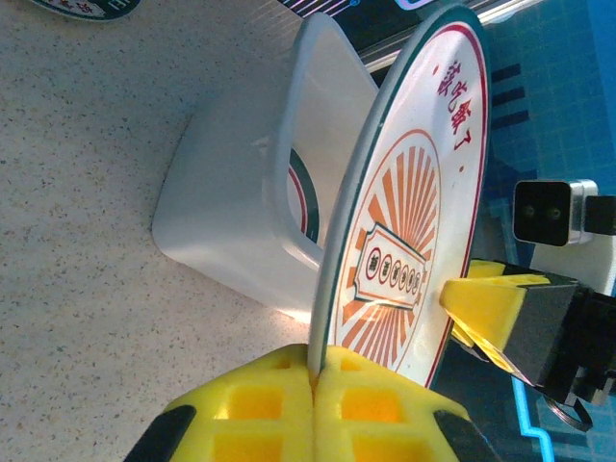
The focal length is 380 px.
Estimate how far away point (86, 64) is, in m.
0.33
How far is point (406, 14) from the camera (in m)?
0.69
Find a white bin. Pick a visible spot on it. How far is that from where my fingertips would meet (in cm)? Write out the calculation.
Where the fingertips would meet: at (313, 368), depth: about 9.3 cm
White bin: at (225, 221), depth: about 28.1 cm
Ahead = object depth - fingertip depth = 28.1 - 9.3 = 18.8 cm
Right of the fingertips: about -6.3 cm
Down from the fingertips: about -4.1 cm
Straight-line distance = sqrt(ahead^2 + right^2 + down^2) = sqrt(18.8^2 + (-6.3)^2 + (-4.1)^2) = 20.2 cm
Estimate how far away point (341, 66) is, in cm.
36.5
